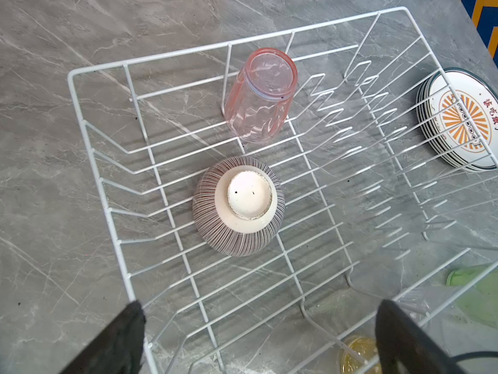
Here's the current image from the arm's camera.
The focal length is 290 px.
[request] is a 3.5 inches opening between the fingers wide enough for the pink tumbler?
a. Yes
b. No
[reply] a
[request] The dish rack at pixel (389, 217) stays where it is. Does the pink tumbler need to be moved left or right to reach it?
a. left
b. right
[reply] b
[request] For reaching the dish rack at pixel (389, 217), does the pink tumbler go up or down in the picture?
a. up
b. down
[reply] b
